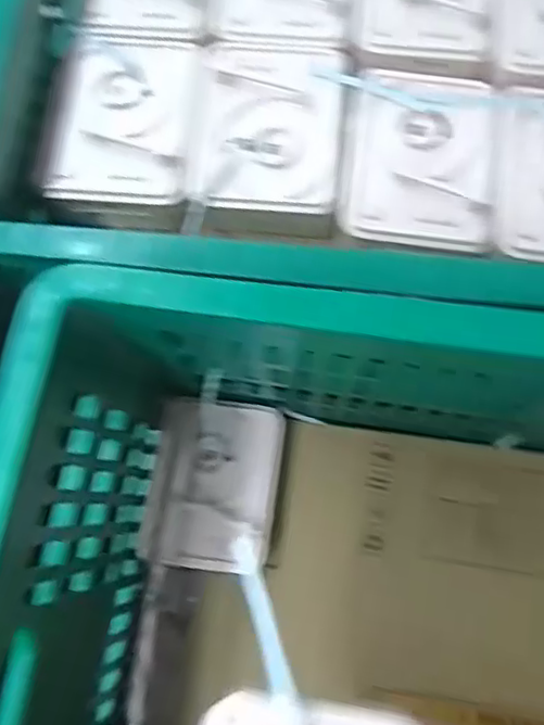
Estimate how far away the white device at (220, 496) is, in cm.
54.4
